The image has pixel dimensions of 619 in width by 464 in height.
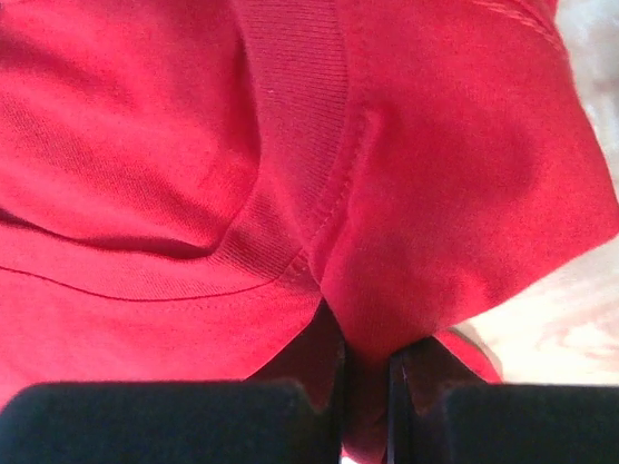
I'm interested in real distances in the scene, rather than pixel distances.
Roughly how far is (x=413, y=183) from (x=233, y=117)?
0.05 m

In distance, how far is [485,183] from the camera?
0.09 meters

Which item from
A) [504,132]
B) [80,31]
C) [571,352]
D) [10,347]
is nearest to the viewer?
[504,132]

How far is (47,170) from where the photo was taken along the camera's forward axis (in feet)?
0.44

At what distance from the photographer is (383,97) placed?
9.4 centimetres

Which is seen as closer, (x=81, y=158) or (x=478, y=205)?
(x=478, y=205)

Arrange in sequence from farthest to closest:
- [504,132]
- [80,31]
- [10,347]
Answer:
[10,347] → [80,31] → [504,132]

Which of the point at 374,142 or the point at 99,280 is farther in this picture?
the point at 99,280

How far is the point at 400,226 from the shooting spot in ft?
0.32

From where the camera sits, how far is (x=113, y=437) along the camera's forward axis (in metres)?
0.03

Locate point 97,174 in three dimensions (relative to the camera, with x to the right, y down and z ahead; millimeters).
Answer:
(-53, -15, 130)

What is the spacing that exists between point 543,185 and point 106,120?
10.1 centimetres

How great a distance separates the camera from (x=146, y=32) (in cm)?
10.8

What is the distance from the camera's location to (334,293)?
0.340 ft

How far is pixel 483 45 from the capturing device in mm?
86

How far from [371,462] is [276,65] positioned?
0.08m

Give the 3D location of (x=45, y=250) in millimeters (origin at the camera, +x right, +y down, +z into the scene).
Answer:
(-78, 6, 156)

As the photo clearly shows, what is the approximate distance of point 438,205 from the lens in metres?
0.09

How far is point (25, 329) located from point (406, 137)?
6.37 inches

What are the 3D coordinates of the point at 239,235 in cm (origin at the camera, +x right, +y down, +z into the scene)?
(-1.8, 0.1, 13.0)

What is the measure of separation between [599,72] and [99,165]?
0.394 ft

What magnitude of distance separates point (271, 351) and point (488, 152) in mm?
102

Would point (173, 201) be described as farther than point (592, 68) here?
Yes
